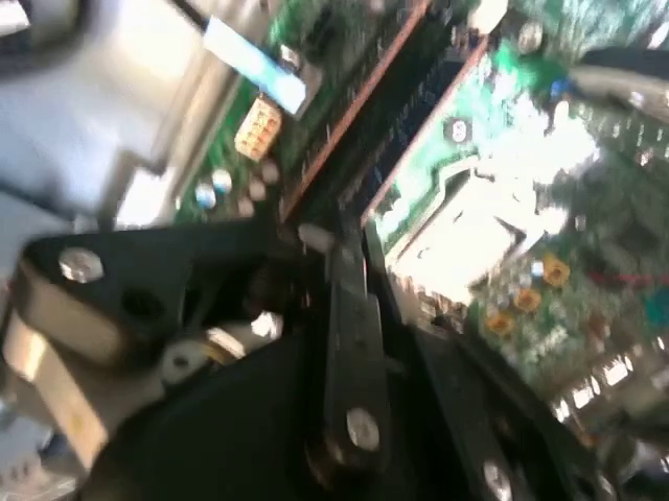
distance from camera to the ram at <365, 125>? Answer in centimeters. 15.5 cm
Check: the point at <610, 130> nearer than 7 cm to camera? Nope
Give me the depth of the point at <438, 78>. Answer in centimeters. 14.6 cm
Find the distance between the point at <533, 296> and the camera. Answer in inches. 8.0 in
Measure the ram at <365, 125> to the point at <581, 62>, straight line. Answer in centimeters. 7.2 cm
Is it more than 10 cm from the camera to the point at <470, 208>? Yep
